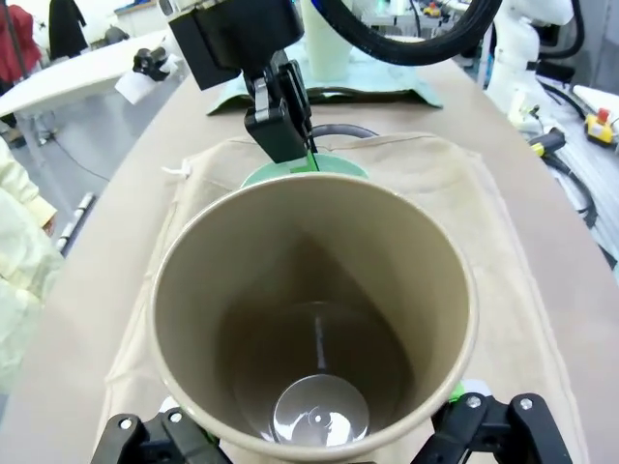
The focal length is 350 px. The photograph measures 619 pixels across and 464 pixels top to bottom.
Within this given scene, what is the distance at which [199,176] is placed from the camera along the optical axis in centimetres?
39.8

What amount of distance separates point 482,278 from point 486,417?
206 mm

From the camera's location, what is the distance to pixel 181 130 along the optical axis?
1.634 ft

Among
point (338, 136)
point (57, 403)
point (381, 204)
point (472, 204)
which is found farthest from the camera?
point (338, 136)

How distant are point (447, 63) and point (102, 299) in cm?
78.3

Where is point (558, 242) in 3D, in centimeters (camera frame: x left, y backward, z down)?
(-26.5, -30.7, 0.3)

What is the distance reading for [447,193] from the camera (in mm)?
344

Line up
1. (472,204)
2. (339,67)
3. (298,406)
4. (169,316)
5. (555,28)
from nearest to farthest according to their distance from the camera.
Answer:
(169,316) < (298,406) < (472,204) < (339,67) < (555,28)

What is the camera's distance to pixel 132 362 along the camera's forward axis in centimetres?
24.3

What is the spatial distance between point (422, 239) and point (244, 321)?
7.9 cm

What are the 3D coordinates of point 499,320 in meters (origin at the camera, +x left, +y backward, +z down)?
(-0.147, -0.240, 0.063)

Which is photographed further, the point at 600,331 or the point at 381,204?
the point at 600,331

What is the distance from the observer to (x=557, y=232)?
1.040 feet

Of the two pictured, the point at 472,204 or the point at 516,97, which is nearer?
the point at 472,204

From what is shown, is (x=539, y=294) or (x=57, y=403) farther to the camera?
(x=539, y=294)

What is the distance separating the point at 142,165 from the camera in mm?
440

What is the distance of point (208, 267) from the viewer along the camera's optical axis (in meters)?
0.117

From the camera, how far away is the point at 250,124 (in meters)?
0.229

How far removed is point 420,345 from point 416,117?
44.5 centimetres

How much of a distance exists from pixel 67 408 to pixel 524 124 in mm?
996

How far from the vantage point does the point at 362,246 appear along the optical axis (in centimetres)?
13.3

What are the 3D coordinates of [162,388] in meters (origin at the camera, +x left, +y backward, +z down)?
(0.103, -0.219, 0.106)

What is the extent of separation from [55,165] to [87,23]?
318.2 centimetres
